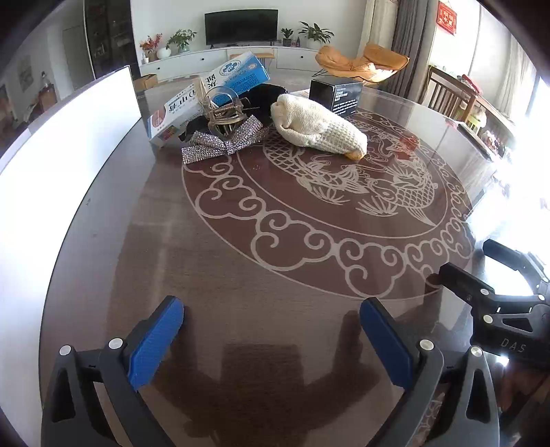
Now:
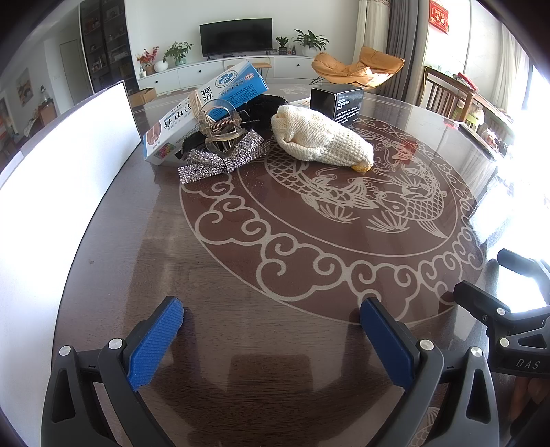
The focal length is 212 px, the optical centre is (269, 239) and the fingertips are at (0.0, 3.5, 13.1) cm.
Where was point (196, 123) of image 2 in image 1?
[200, 108]
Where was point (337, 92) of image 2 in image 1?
[335, 84]
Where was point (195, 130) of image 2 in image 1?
[198, 115]
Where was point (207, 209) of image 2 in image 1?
[207, 186]
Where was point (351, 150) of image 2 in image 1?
[346, 138]
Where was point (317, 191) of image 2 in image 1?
[311, 175]
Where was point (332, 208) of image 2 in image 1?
[325, 190]
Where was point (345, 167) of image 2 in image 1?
[339, 154]
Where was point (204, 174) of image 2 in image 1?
[205, 155]
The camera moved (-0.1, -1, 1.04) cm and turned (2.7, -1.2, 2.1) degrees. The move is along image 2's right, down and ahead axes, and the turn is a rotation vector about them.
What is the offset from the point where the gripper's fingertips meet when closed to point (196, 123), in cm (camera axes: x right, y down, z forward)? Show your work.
Match in image 1: (200, 108)
Lens distortion: too large to triangulate
Estimated depth ≈ 16.8 cm
Right of the camera ≈ -6.8 cm
Down from the camera ≈ -10.7 cm
Offset = (right, down, depth) - fingertips = (-6.8, -10.7, 16.8) - (0.0, 3.5, 13.1) = (-6.8, -14.2, 3.7) cm
Would closing now pinch that exact spot? no
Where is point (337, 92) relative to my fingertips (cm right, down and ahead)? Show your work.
Match in image 1: (335, 84)
Lens distortion: too large to triangulate
Estimated depth ≈ 17.8 cm
Right of the camera ≈ 7.3 cm
Down from the camera ≈ -15.6 cm
Offset = (right, down, depth) - fingertips = (7.3, -15.6, 17.8) - (0.0, 3.5, 13.1) = (7.3, -19.1, 4.7) cm
Would closing now pinch that exact spot? no
